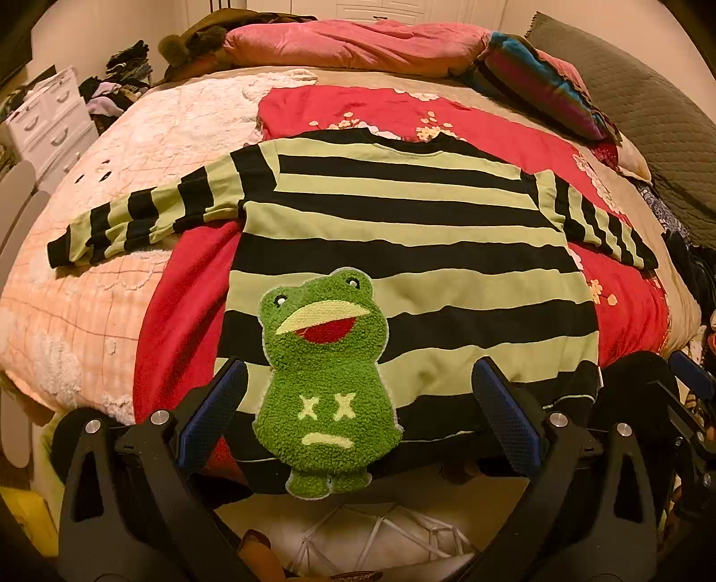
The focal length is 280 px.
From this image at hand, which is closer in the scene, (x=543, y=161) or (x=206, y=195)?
(x=206, y=195)

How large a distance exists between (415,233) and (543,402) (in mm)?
228

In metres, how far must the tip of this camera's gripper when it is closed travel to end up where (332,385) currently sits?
0.09

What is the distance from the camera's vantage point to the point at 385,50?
631 mm

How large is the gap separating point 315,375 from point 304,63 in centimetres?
93.4

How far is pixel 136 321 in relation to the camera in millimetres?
220

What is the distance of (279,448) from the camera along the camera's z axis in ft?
0.55

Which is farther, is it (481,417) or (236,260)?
(236,260)

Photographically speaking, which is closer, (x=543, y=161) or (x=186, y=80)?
(x=543, y=161)

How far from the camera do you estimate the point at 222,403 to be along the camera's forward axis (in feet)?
0.28

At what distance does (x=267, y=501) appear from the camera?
50.7 centimetres

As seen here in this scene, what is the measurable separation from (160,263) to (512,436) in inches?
13.53

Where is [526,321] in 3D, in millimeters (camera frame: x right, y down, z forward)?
(173, 37, 244)

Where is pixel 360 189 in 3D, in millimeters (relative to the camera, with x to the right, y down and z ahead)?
(3, -121, 333)

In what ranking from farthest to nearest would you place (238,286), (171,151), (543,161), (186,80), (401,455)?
(186,80)
(543,161)
(171,151)
(238,286)
(401,455)

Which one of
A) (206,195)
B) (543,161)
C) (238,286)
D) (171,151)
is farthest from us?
(543,161)

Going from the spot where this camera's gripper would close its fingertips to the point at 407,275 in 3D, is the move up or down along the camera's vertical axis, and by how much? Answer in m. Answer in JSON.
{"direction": "up", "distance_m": 0.044}

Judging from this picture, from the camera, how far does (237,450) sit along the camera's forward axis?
6.74 inches

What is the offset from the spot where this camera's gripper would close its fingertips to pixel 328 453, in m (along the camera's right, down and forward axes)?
(-0.020, 0.084, 0.038)

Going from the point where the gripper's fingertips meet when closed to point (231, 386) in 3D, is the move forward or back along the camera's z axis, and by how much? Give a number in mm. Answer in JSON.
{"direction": "back", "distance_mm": 36}

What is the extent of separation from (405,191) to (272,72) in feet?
2.32

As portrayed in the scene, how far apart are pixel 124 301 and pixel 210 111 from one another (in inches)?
19.46

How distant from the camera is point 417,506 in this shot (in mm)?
482

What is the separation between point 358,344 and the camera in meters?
0.23

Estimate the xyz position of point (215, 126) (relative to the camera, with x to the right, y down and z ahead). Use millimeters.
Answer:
(-286, -320, 433)

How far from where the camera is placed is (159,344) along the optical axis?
0.20 m

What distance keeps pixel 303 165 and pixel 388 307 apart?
0.23m
